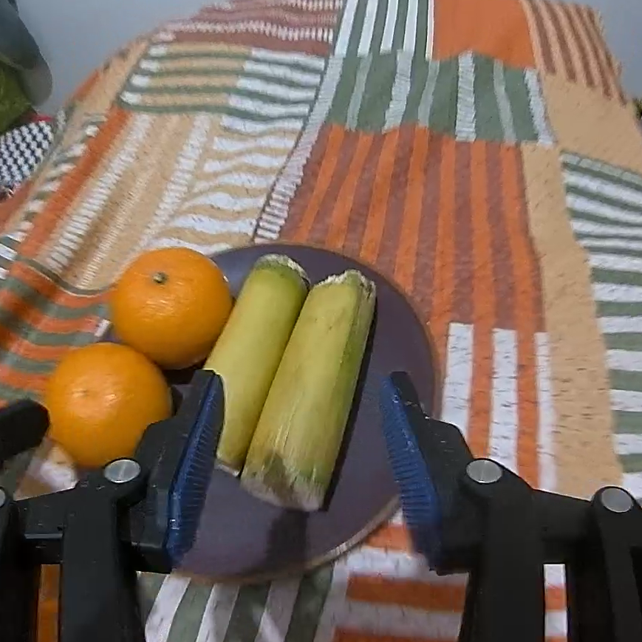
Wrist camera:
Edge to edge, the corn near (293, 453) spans 1.4 inches.
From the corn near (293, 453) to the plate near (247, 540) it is 1.9 inches.
